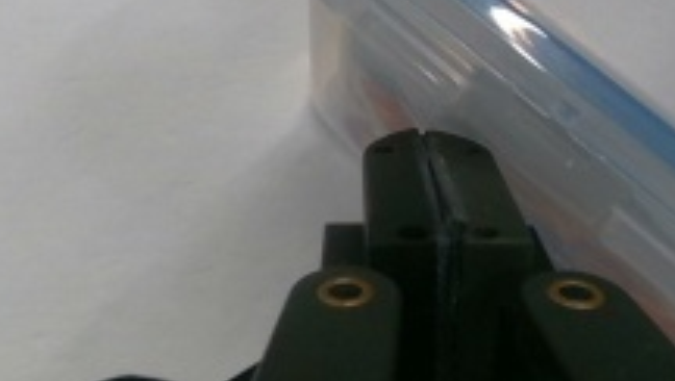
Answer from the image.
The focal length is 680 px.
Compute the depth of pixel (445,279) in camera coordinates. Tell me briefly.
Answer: About 8.4 centimeters from the camera.
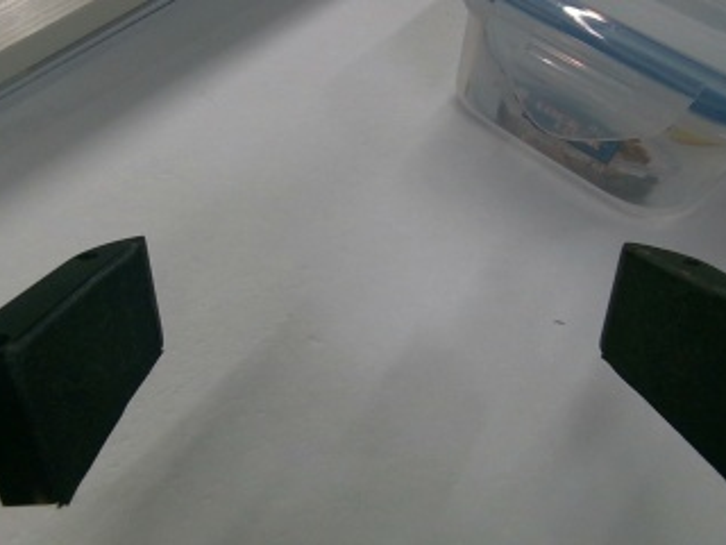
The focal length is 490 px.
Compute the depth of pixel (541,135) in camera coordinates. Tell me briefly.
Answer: About 15.7 centimeters from the camera.
